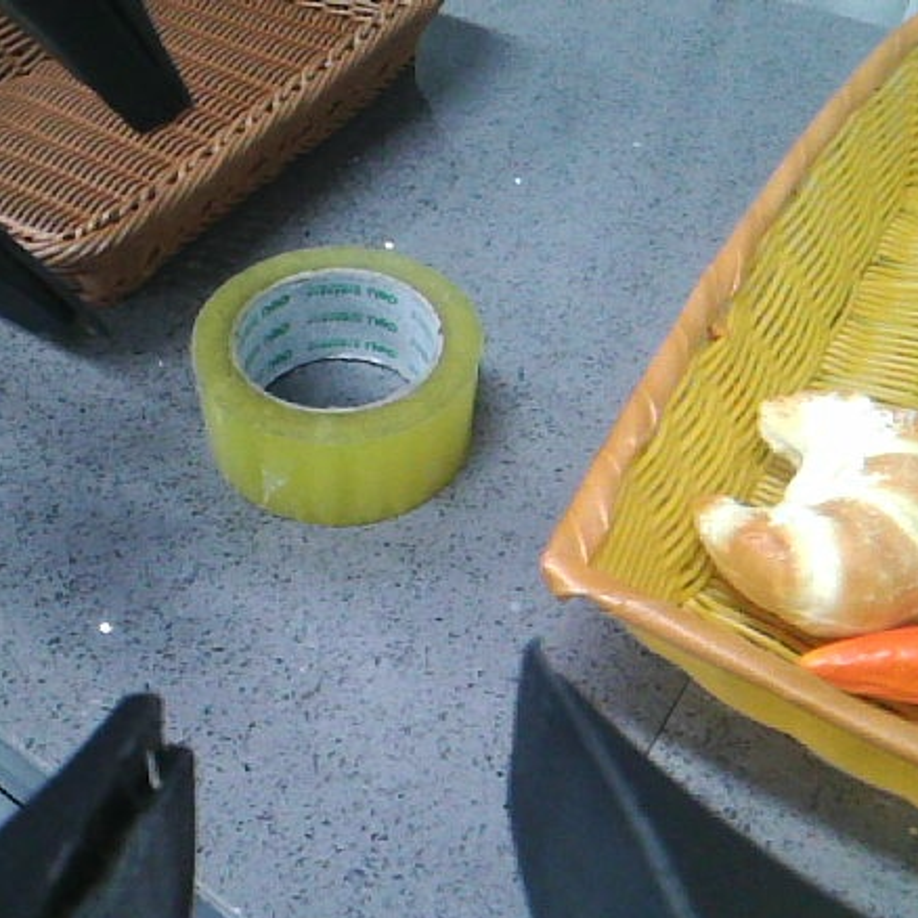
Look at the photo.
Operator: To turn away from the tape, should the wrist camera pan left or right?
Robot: right
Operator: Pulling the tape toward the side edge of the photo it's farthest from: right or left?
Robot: right
